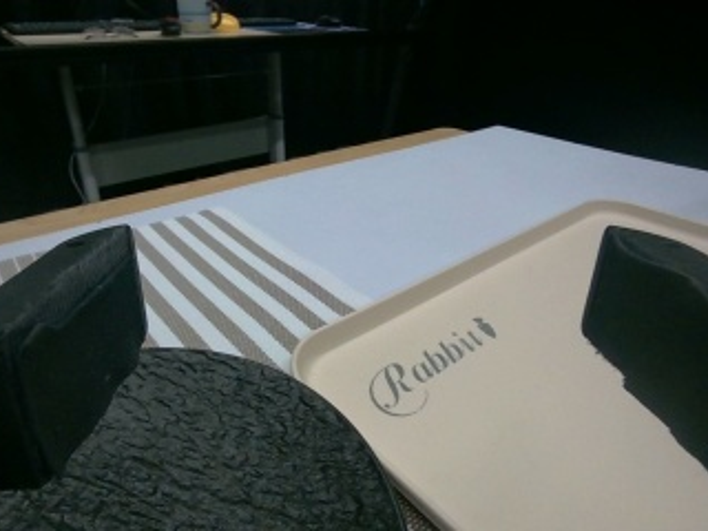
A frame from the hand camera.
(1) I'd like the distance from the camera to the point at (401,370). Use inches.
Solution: Approx. 10.1 in
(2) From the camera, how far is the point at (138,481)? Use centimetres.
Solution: Approx. 18.0 cm
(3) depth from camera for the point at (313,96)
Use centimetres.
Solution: Approx. 193.8 cm
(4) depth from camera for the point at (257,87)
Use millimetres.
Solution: Approx. 1955 mm
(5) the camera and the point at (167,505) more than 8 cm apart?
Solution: Yes
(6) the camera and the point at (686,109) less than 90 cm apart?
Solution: Yes
